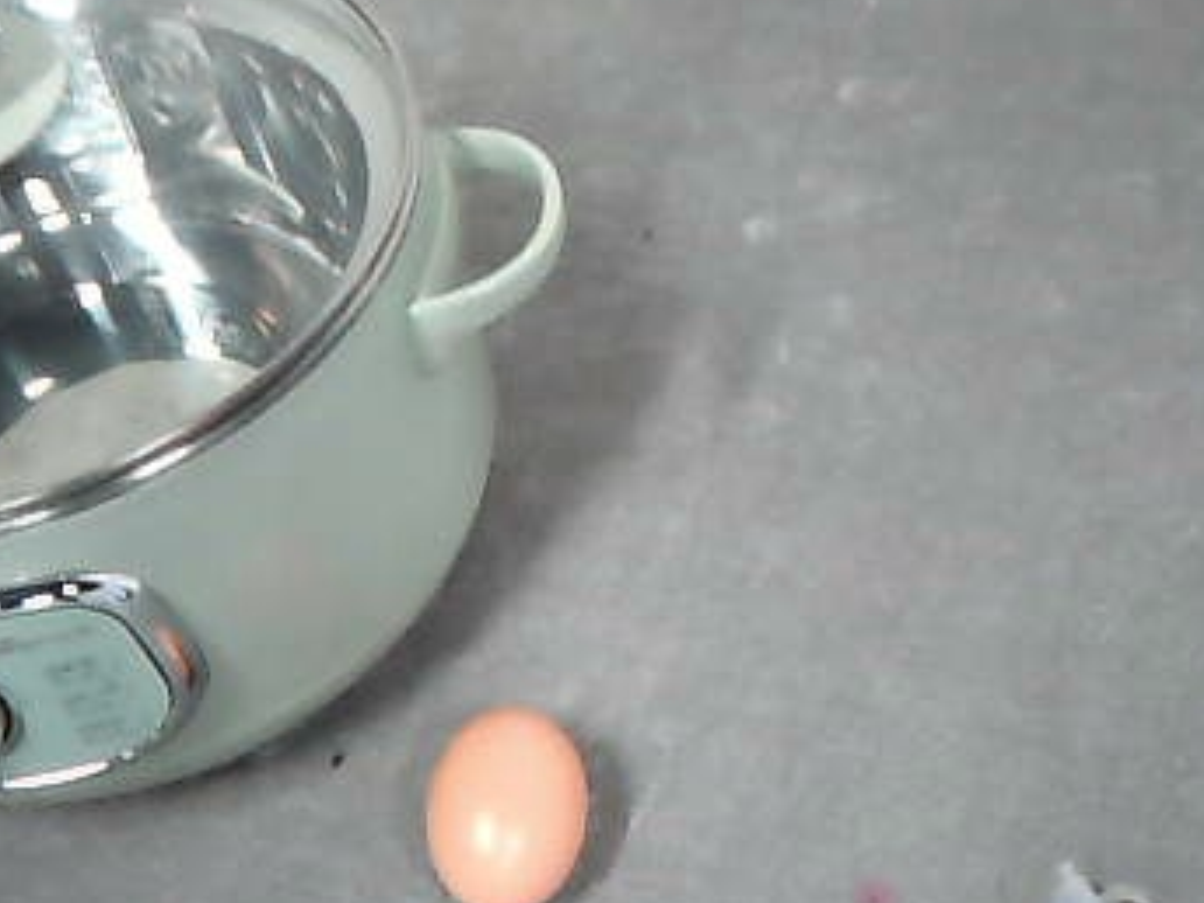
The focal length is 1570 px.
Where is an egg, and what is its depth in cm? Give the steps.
Location: (505, 806)
Edges: (428, 812), (586, 812)
Span in the image = 586 − 428 = 158 px
Real span ≈ 4.1 cm
Distance from the camera = focal length × real span / span in the image = 1570 × 4.1 / 158 = 40.7 cm
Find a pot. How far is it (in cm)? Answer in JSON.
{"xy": [1, 334], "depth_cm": 51.9}
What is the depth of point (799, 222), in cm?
56.8
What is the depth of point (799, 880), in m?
0.424
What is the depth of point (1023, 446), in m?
0.498
